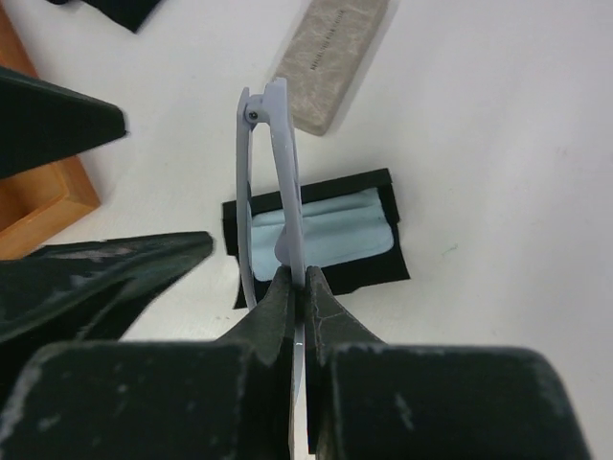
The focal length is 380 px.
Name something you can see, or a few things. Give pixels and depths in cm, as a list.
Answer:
- grey case (335, 57): 35.1 cm

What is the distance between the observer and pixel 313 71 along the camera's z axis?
0.352 meters

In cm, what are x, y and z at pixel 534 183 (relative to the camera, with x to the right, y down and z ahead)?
(21.4, -4.5, 34.8)

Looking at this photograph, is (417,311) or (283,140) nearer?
(283,140)

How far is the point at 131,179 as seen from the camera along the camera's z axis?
39.7 cm

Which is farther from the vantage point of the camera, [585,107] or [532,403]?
[585,107]

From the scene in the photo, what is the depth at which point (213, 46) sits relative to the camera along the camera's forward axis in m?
0.406

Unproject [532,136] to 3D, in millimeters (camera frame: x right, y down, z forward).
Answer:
(215, -90, 353)

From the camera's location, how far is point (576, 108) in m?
0.352

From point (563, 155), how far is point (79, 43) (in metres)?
0.530

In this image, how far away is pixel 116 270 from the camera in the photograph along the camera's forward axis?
0.093 metres

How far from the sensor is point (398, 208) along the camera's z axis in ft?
1.181

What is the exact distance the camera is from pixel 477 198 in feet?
1.157

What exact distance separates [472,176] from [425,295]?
0.400 ft

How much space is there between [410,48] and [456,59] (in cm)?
4.7

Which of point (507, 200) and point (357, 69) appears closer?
point (507, 200)

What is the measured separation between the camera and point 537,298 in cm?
33.5

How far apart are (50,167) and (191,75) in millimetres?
185
